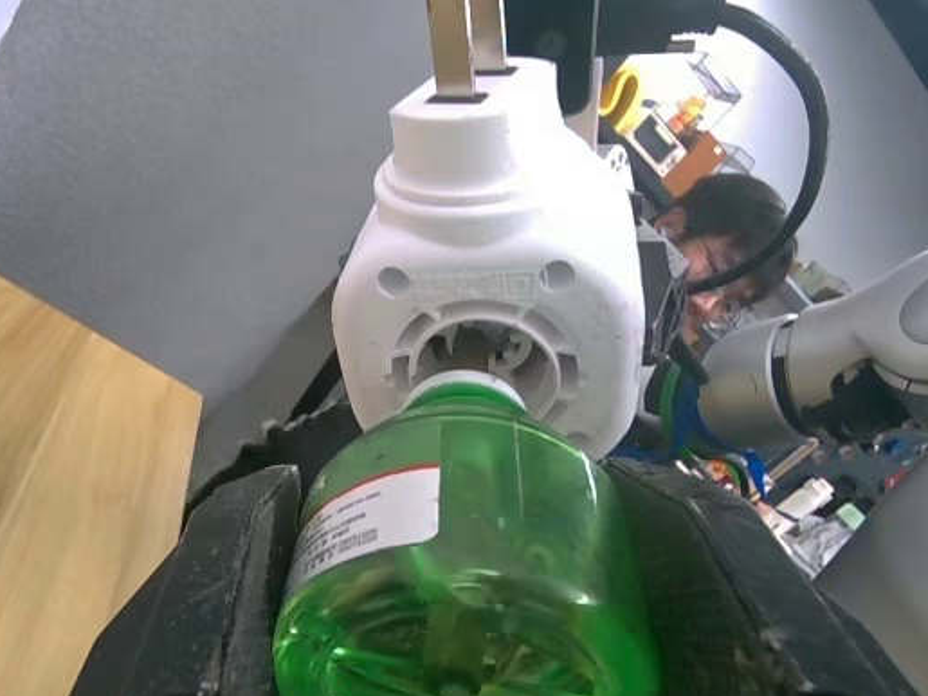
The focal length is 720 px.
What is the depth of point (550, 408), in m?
0.12
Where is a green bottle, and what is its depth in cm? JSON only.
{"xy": [464, 639], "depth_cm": 7.3}
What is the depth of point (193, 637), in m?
0.06
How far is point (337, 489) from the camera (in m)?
0.08
